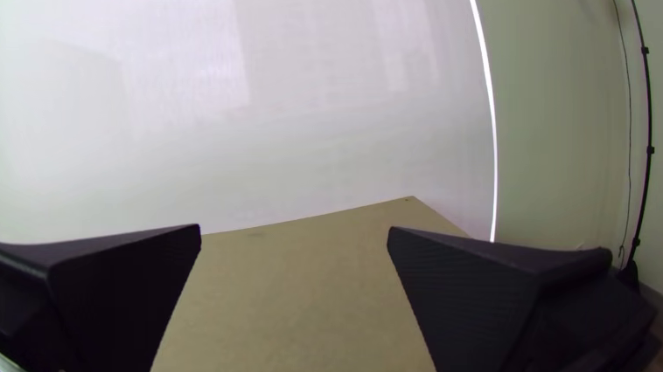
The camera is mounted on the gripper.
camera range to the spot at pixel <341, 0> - 52 centimeters
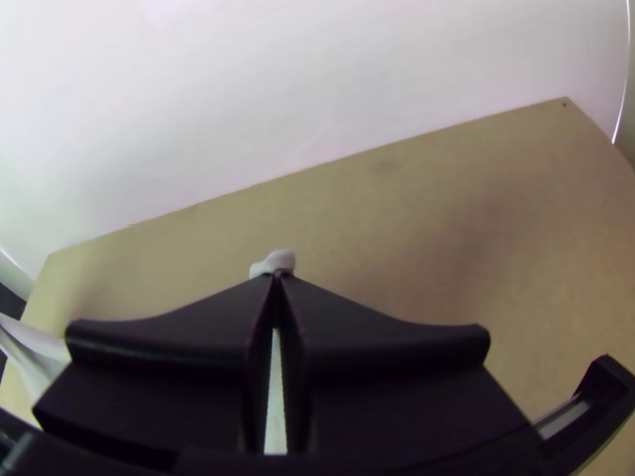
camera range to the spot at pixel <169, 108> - 34 centimeters
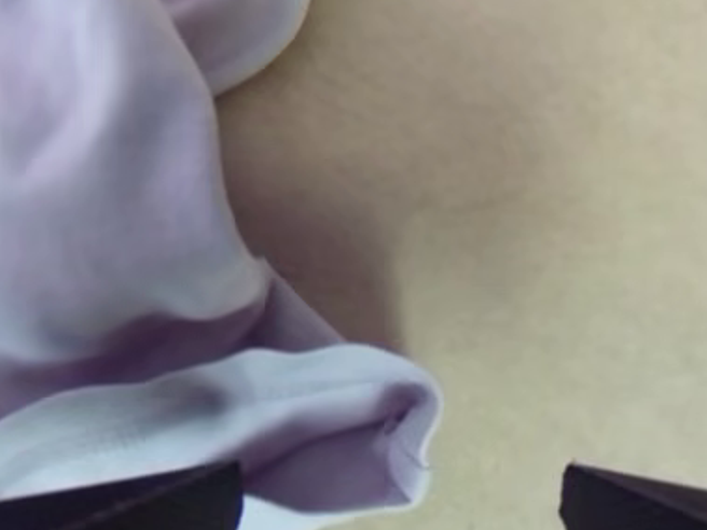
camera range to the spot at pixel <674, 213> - 17 centimeters
